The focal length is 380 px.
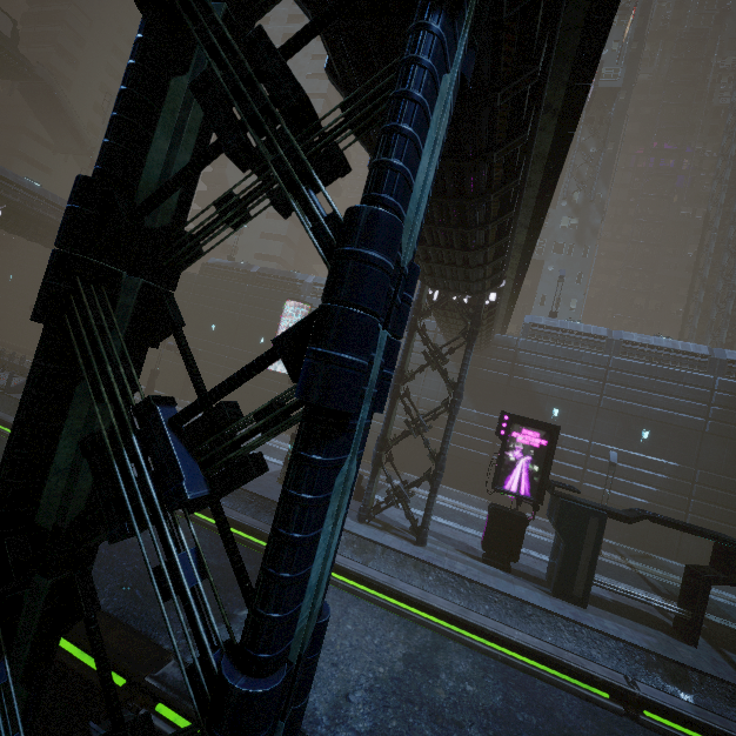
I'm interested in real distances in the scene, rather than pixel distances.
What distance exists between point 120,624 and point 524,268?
1706 cm

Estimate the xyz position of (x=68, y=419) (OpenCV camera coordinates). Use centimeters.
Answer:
(-269, 45, 337)

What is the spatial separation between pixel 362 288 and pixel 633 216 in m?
78.1

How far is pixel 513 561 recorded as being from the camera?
48.6 feet

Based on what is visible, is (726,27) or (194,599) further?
(726,27)

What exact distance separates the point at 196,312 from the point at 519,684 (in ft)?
118

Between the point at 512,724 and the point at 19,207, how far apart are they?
133 ft

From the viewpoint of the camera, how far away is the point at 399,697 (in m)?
8.71

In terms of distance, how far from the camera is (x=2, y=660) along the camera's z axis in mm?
3120

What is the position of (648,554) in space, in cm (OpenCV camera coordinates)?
(1754, 1163, 2379)

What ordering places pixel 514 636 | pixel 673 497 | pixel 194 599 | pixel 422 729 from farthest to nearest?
1. pixel 673 497
2. pixel 514 636
3. pixel 422 729
4. pixel 194 599

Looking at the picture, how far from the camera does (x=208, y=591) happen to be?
1059 centimetres

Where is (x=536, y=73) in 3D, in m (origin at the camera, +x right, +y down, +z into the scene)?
(2.46, -4.31, 5.46)

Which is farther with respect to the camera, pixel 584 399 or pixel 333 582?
pixel 584 399

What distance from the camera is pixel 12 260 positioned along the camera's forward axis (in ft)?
146

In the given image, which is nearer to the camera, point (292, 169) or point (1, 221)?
point (292, 169)

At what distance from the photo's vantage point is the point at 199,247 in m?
3.92

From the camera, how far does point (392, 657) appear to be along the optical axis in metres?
9.95

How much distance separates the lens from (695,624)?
1280 centimetres

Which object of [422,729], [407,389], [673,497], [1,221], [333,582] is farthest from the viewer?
[1,221]

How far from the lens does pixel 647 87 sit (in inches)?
2517

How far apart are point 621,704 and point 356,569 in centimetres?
790

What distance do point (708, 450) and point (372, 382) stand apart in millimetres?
30546
